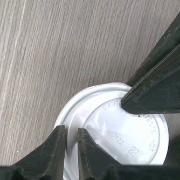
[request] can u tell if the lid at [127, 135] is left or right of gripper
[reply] From what I can see, right.
